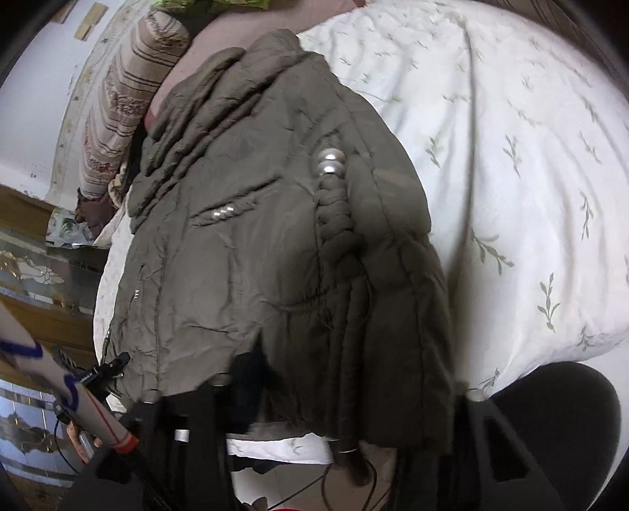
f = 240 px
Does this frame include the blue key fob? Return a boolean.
False
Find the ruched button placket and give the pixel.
(334, 212)
